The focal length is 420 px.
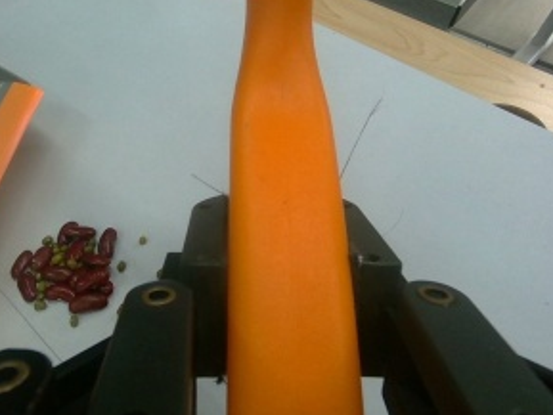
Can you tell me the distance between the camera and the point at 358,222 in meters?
0.096

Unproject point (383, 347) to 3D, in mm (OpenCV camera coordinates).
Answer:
(20, 27, 81)

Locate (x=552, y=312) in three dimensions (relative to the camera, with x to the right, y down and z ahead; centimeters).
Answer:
(13.1, 5.0, 21.2)

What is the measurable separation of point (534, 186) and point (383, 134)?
91 millimetres

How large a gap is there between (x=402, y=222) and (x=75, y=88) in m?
0.229

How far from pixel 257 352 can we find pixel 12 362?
0.125 ft

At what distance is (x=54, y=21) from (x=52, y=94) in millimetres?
91

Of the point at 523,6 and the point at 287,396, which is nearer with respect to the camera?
the point at 287,396

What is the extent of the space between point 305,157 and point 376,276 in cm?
2.9

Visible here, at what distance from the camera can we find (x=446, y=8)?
1.568 meters

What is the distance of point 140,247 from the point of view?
0.207 meters

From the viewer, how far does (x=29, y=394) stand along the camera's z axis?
0.051 meters

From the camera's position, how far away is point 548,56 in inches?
62.22

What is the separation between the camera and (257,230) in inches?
3.24

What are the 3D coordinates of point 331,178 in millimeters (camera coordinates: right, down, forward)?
(12, -6, 90)

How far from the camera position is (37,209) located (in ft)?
0.702

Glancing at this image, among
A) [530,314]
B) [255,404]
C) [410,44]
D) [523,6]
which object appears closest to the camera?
[255,404]

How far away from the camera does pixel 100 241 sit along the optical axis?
20.2 cm

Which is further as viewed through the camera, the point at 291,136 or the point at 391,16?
the point at 391,16

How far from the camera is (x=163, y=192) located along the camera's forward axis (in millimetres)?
229

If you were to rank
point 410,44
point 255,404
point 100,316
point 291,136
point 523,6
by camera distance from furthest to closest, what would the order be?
point 523,6, point 410,44, point 100,316, point 291,136, point 255,404

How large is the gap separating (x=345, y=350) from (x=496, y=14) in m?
1.978

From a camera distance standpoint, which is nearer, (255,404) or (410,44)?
(255,404)
